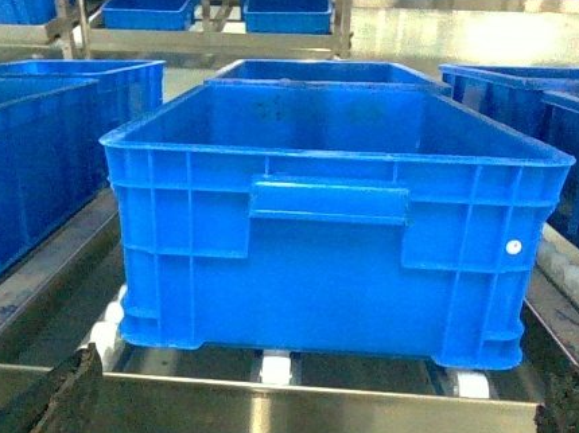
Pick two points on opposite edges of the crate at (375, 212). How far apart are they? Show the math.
Actual size: about 29.0 cm
Endpoints: (116, 195), (543, 224)
Size in the image = sqrt((543 - 116)^2 + (224 - 195)^2) = 428 px
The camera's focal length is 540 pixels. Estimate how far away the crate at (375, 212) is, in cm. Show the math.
Distance from the camera = focal length * actual size / size in the image = 540 * 29.0 / 428 = 36.6 cm
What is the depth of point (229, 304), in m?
0.398
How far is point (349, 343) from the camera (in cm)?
40.6
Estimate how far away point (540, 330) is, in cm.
43.2
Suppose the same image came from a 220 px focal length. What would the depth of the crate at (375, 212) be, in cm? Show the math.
Distance from the camera = focal length * actual size / size in the image = 220 * 29.0 / 428 = 14.9 cm
